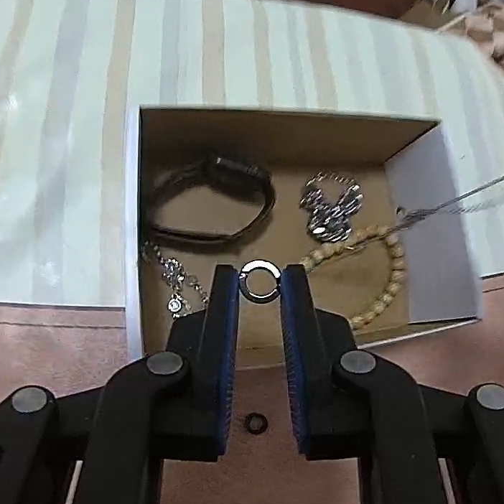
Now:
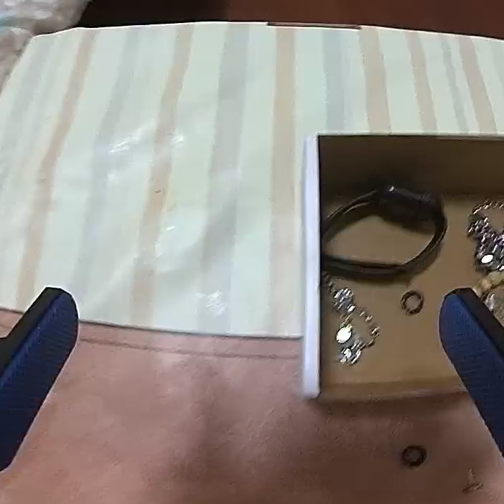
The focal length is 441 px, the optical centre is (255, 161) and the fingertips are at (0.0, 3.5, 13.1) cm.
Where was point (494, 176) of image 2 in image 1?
[331, 149]
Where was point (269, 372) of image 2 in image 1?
[103, 343]
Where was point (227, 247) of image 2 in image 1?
[57, 216]
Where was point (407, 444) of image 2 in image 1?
[247, 412]
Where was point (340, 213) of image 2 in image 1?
[168, 183]
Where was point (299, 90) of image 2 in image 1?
[134, 55]
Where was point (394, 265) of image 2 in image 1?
[221, 236]
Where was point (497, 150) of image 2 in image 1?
[332, 126]
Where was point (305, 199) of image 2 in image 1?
[126, 171]
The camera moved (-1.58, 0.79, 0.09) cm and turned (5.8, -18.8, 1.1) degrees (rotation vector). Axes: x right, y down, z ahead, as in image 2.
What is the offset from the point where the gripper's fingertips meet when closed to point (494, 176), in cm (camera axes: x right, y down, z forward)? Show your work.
Match in image 1: (331, 149)
Lens distortion: too large to triangulate
Depth ≈ 23.8 cm
Right of the camera ≈ 14.4 cm
Down from the camera ≈ 0.9 cm
From the fingertips = (right, down, depth) − fingertips = (14.4, 0.9, 23.8) − (0.0, 3.5, 13.1) = (14.4, -2.6, 10.7) cm
Between the fingers? no
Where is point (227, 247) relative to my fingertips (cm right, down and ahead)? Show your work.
Match in image 1: (57, 216)
Lens distortion: too large to triangulate
Depth ≈ 25.4 cm
Right of the camera = (x − centre x) × depth / focal length = (227 − 255) × 25.4 / 441 = -1.6 cm
Down from the camera = (y − centre y) × depth / focal length = (247 − 161) × 25.4 / 441 = 5.0 cm
From the fingertips = (right, down, depth) − fingertips = (-1.6, 5.0, 25.4) − (0.0, 3.5, 13.1) = (-1.6, 1.5, 12.3) cm
Between the fingers? no
